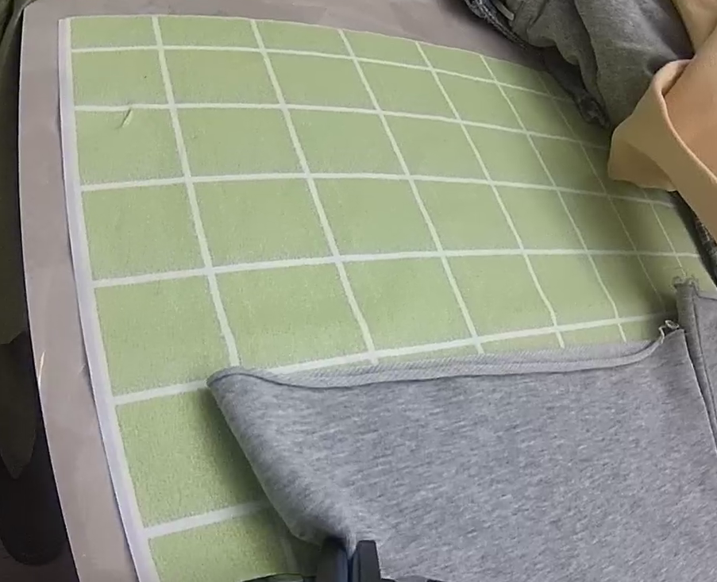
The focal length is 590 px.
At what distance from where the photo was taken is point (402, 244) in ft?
0.728

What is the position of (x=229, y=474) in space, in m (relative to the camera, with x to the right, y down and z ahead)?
(-0.036, 0.050, 0.154)

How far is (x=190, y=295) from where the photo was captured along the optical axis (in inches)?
6.88

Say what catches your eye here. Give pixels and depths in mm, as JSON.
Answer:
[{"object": "grey pants", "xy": [550, 472], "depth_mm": 200}]

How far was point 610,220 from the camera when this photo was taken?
30.1 cm

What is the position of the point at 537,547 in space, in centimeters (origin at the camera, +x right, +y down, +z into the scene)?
(6.3, 8.6, 18.2)

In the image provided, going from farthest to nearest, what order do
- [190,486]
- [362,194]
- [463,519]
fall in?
1. [362,194]
2. [463,519]
3. [190,486]

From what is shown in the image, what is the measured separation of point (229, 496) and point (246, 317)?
0.056m

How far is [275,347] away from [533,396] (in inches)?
3.95

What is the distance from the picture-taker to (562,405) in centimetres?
21.9

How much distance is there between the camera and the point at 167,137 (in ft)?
0.656

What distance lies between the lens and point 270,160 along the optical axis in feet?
0.704

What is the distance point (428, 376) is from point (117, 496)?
0.107 m

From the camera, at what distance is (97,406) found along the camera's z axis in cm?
14.7

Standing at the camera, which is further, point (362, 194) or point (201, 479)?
point (362, 194)

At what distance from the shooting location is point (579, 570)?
0.605ft

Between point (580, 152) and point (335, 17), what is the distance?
6.04 inches

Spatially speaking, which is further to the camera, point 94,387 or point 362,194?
point 362,194
